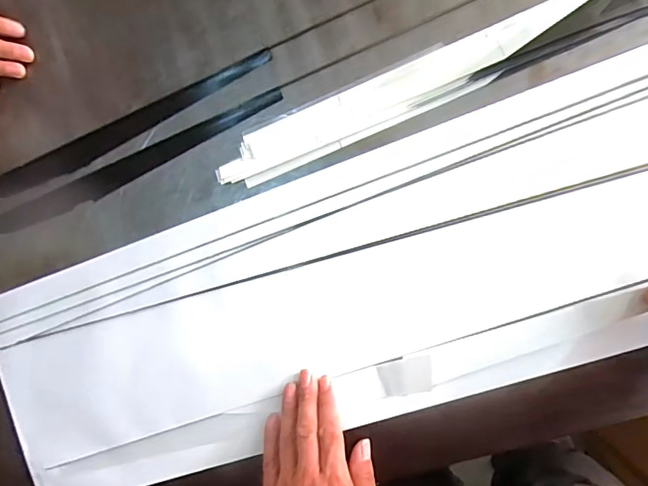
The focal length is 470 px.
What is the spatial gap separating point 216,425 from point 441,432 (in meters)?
0.22

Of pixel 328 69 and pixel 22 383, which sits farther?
pixel 22 383

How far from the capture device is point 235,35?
458mm

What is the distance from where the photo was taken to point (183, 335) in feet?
1.64

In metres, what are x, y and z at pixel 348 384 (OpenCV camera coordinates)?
(0.023, 0.133, 0.443)

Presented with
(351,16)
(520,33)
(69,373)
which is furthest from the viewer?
(69,373)

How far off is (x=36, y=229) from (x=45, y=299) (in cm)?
7.3

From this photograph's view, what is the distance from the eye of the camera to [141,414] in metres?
0.50

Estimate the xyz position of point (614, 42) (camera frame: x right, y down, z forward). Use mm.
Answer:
(246, -170, 401)

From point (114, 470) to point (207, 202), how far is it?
28.3 cm

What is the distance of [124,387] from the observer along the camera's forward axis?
49.8cm

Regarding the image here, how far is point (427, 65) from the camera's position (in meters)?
0.42

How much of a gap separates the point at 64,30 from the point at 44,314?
297 mm

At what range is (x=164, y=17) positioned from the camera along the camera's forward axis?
46.2cm

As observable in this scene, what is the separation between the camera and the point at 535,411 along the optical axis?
464 mm

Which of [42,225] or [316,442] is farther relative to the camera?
[42,225]

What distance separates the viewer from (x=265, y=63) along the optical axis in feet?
1.49

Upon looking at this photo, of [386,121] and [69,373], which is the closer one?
[386,121]

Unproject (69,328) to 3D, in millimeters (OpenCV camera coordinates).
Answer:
(-268, 90, 497)

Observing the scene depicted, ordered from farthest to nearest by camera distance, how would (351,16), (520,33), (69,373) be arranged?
1. (69,373)
2. (351,16)
3. (520,33)

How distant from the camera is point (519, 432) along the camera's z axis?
47.0 centimetres

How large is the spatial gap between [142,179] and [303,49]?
200 mm

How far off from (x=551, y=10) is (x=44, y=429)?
636 millimetres
